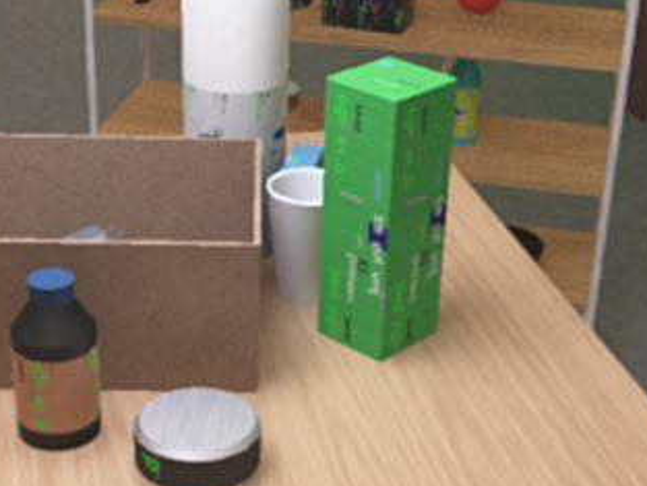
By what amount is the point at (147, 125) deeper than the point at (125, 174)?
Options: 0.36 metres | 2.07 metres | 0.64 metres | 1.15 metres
1.15 metres
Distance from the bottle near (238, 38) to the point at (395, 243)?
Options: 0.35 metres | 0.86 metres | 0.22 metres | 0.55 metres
0.22 metres
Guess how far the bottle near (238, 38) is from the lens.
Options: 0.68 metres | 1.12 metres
1.12 metres
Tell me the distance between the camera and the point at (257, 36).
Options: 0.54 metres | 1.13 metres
1.13 metres
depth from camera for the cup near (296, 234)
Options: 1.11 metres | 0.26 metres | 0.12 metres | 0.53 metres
1.11 metres
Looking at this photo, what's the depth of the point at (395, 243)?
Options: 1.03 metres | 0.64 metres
1.03 metres
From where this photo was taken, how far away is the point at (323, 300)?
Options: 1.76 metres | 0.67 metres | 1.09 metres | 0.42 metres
1.09 metres
